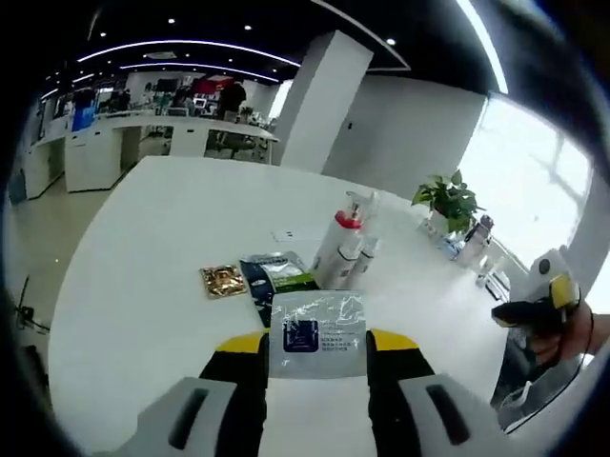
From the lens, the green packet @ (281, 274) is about 338 mm away.
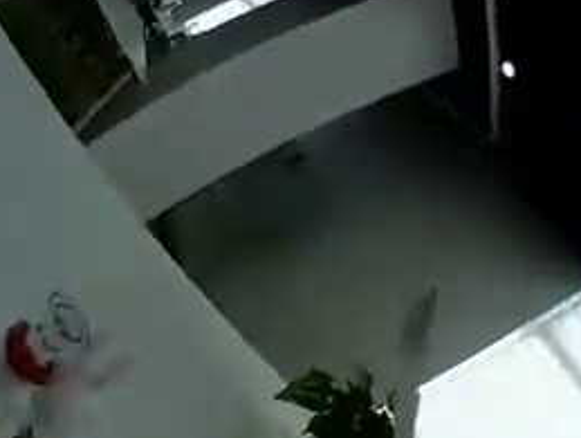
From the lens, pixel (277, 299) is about 2963 mm away.
